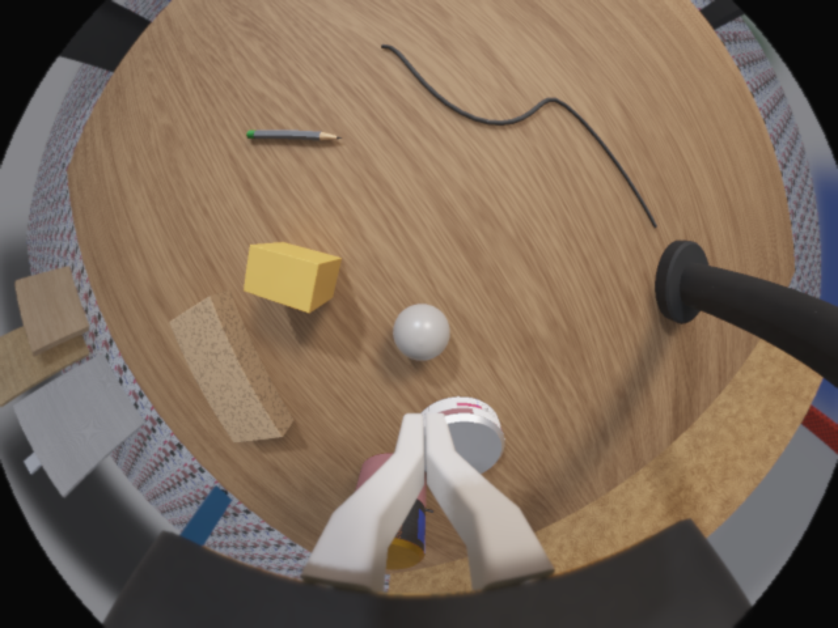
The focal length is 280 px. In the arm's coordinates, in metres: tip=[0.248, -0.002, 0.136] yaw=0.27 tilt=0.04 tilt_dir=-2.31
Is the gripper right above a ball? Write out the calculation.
Ball: pixel (420, 332)
Where the gripper would land: (426, 346)
Gap right in the picture ≈ -0.003 m
Gap up in the picture ≈ 0.010 m
Picture right, in the arm's axes = (cos(yaw), sin(yaw)) = (cos(0.27), sin(0.27)) = (0.964, 0.267)
Picture up, in the arm's axes = (-sin(yaw), cos(yaw)) = (-0.267, 0.964)
Move = gap right × picture right + gap up × picture up = -0.003 × (0.964, 0.267) + 0.010 × (-0.267, 0.964) = (-0.006, 0.009) m
New position = tip + move = (0.248, -0.002) + (-0.006, 0.009) = (0.242, 0.007) m
Distance to move = √((-0.006)² + 0.009²) = 0.011 m
Lined up (within 0.02 m)? 0.011 < 0.02, so yes
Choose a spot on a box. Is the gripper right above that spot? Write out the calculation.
Box: pixel (231, 370)
Where the gripper would land: (426, 346)
Gap right in the picture ≈ -0.184 m
Gap up in the picture ≈ -0.030 m
Picture right, in the arm's axes = (cos(yaw), sin(yaw)) = (cos(0.27), sin(0.27)) = (0.964, 0.267)
Picture up, in the arm's axes = (-sin(yaw), cos(yaw)) = (-0.267, 0.964)
Move = gap right × picture right + gap up × picture up = -0.184 × (0.964, 0.267) + (-0.030) × (-0.267, 0.964) = (-0.169, -0.078) m
New position = tip + move = (0.248, -0.002) + (-0.169, -0.078) = (0.079, -0.080) m
Distance to move = √((-0.169)² + (-0.078)²) = 0.186 m
Lined up (within 0.02 m)? 0.186 ≥ 0.02, so no
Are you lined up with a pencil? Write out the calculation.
Pencil: pixel (290, 135)
Where the gripper would land: (426, 346)
Gap right in the picture ≈ -0.109 m
Gap up in the picture ≈ 0.172 m
Picture right, in the arm's axes = (cos(yaw), sin(yaw)) = (cos(0.27), sin(0.27)) = (0.964, 0.267)
Picture up, in the arm's axes = (-sin(yaw), cos(yaw)) = (-0.267, 0.964)
Move = gap right × picture right + gap up × picture up = -0.109 × (0.964, 0.267) + 0.172 × (-0.267, 0.964) = (-0.151, 0.137) m
New position = tip + move = (0.248, -0.002) + (-0.151, 0.137) = (0.097, 0.135) m
Distance to move = √((-0.151)² + 0.137²) = 0.204 m
Lined up (within 0.02 m)? 0.204 ≥ 0.02, so no
